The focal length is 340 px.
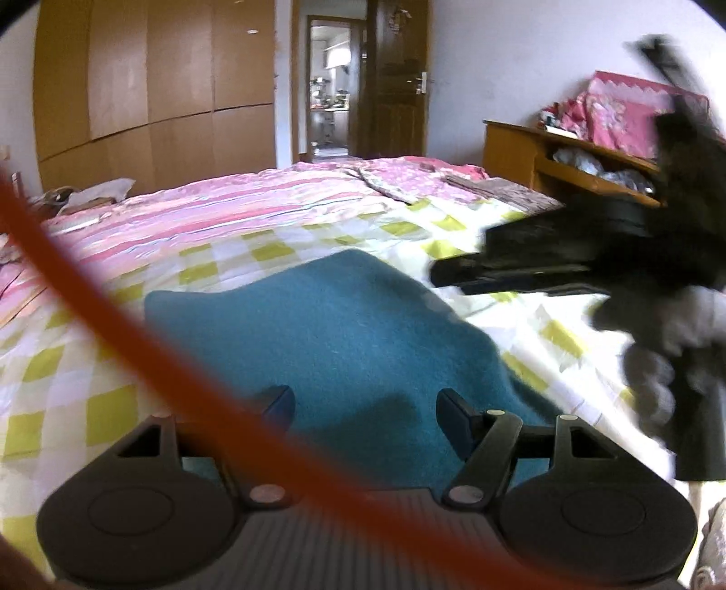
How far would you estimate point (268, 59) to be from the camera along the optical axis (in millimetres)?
1631

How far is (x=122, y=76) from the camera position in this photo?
1.207m

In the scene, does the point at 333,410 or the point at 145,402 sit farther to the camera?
the point at 145,402

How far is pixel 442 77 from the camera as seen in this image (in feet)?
6.530

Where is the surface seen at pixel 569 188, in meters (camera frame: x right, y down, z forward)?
(0.892, -0.552, 1.198)

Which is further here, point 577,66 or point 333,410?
point 577,66

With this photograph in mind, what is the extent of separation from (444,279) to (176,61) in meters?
2.206

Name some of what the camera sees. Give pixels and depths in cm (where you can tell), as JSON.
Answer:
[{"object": "wooden desk", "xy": [566, 159], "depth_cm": 114.4}, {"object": "green-and-white checked bed sheet", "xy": [227, 263], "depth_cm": 43.9}, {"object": "teal fleece cloth", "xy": [326, 327], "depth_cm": 21.3}, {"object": "orange cable", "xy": [113, 313]}]

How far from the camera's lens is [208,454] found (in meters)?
0.076

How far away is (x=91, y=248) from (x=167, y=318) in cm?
59.7

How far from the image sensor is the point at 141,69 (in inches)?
49.24

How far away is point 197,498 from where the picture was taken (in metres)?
0.054

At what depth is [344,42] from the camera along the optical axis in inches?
126.59

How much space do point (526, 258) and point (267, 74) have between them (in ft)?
7.414

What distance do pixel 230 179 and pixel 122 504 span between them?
3.836 feet

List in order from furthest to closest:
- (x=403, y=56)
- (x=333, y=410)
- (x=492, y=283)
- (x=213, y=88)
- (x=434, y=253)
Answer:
1. (x=403, y=56)
2. (x=213, y=88)
3. (x=434, y=253)
4. (x=492, y=283)
5. (x=333, y=410)

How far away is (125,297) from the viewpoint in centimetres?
36.8

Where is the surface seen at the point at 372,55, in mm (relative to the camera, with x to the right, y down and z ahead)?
(76, -2390, 2436)
